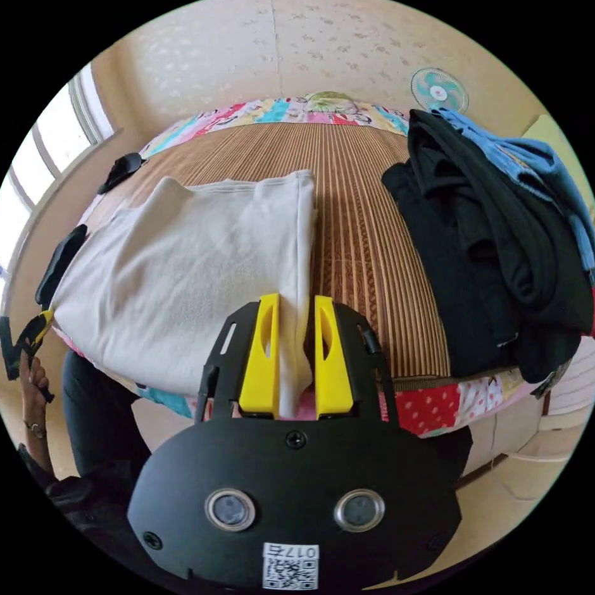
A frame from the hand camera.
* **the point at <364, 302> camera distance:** 180 mm.
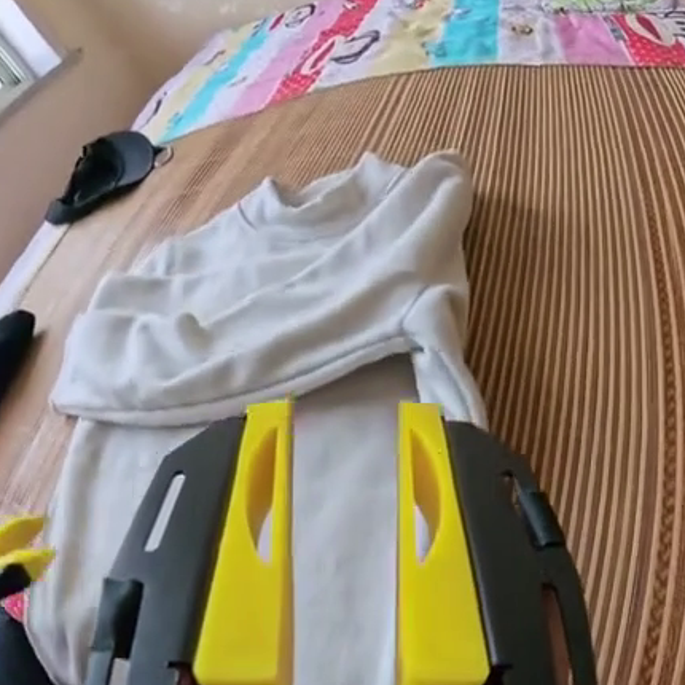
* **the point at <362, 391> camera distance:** 317 mm.
